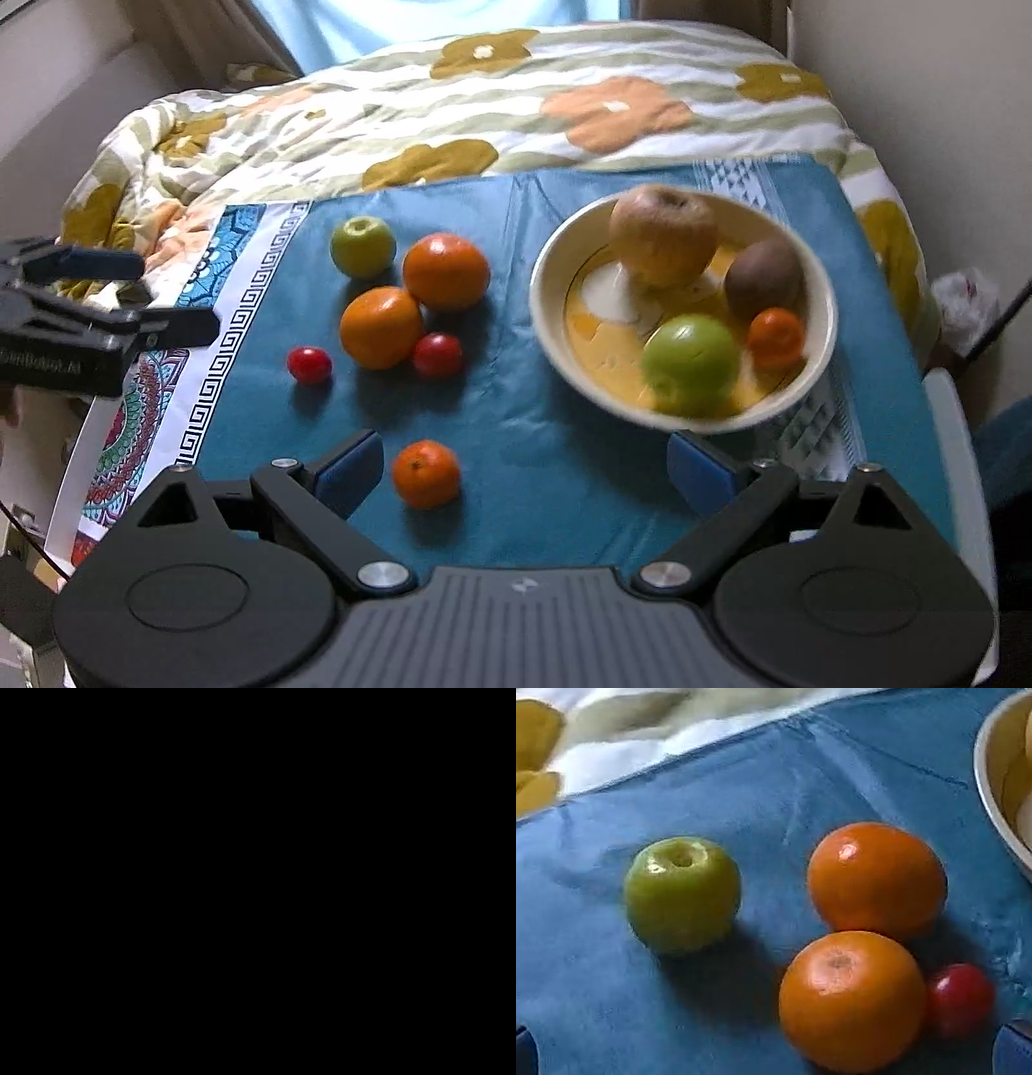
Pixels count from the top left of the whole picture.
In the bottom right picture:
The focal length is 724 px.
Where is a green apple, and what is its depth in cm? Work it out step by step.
Location: (681, 893)
Edges: (625, 912), (740, 878)
Size in the image = sqrt((740 - 625)**2 + (912 - 878)**2) = 120 px
True size ~ 5.2 cm
Distance from the camera = focal length * true size / size in the image = 724 * 5.2 / 120 = 31.4 cm
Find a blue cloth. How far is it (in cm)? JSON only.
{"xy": [606, 969], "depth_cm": 32.2}
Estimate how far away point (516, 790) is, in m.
0.677
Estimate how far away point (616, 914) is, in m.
0.343
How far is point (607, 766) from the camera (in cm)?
68.5
